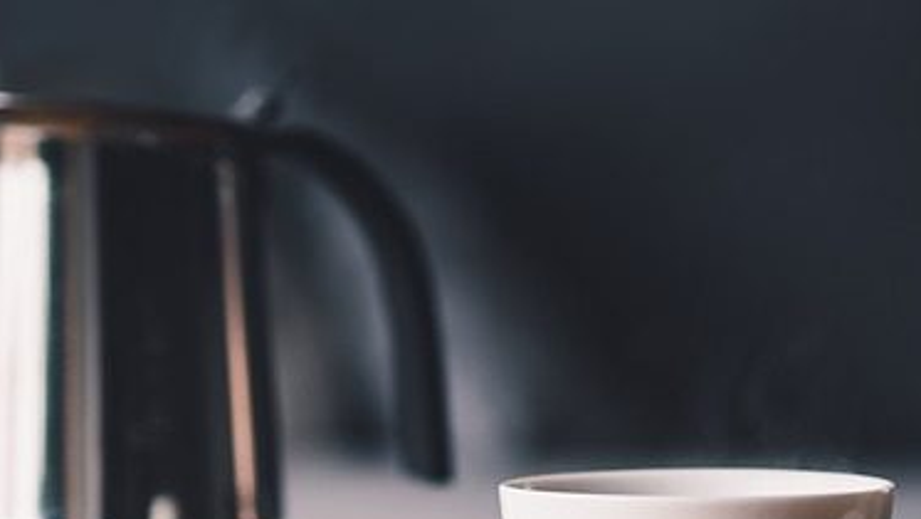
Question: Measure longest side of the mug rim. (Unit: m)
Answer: 0.096

